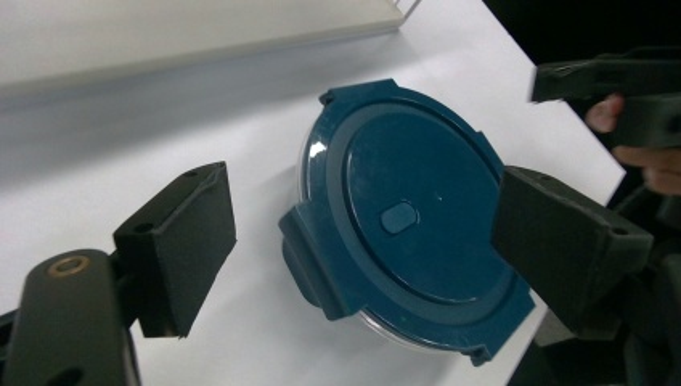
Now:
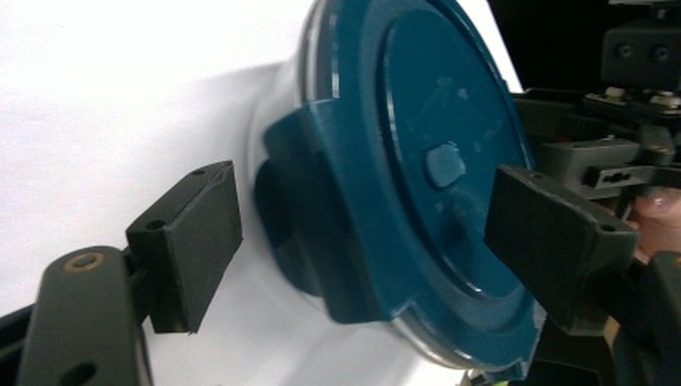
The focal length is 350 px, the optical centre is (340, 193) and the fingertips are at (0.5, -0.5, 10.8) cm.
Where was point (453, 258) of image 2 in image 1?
[406, 277]
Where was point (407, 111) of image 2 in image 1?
[364, 190]
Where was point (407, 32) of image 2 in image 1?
[371, 131]
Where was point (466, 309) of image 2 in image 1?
[426, 310]
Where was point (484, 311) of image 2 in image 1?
[447, 311]
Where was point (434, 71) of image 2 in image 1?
[395, 151]
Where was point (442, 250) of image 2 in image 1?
[396, 272]
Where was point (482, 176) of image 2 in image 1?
[441, 217]
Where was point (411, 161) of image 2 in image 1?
[372, 224]
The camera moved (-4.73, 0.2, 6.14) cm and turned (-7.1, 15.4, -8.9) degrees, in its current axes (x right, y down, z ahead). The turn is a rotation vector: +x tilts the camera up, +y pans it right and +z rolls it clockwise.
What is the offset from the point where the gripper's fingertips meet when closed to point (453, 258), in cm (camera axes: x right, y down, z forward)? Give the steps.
In image 1: (406, 277)
Lens distortion: small
Without the rotation = (406, 277) rotated by (7.1, -15.4, 8.9) degrees = (301, 233)
Parallax in x = 301 - 453 = -152 px
Pixels from centre = 301 - 340 = -39 px
Depth = (focal length * move right - pixels from centre * move ahead) / parallax = (350 * (-4.73) - (-39) * 6.14) / (-152) = (-1655.5 - (-239.46)) / (-152) = -1416.04 / (-152) = 9.3 cm
Right of the camera = (x - centre x) * depth / focal length = (453 - 340) * 9.3 / 350 = 3.0 cm
Down from the camera = (y - centre y) * depth / focal length = (258 - 193) * 9.3 / 350 = 1.7 cm
Offset = (right, down, depth) - fingertips = (3.0, 1.7, 9.3) - (0.5, -0.5, 10.8) = (2.5, 2.2, -1.5) cm
Between the fingers? maybe
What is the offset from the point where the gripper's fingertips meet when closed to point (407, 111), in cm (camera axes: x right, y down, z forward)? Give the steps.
In image 1: (364, 190)
Lens distortion: small
Without the rotation = (364, 190) rotated by (7.1, -15.4, 8.9) degrees = (273, 142)
Parallax in x = 273 - 407 = -134 px
Pixels from centre = 273 - 340 = -67 px
Depth = (focal length * move right - pixels from centre * move ahead) / parallax = (350 * (-4.73) - (-67) * 6.14) / (-134) = (-1655.5 - (-411.38)) / (-134) = -1244.12 / (-134) = 9.3 cm
Right of the camera = (x - centre x) * depth / focal length = (407 - 340) * 9.3 / 350 = 1.8 cm
Down from the camera = (y - centre y) * depth / focal length = (111 - 193) * 9.3 / 350 = -2.2 cm
Offset = (right, down, depth) - fingertips = (1.8, -2.2, 9.3) - (0.5, -0.5, 10.8) = (1.3, -1.7, -1.5) cm
Between the fingers? no
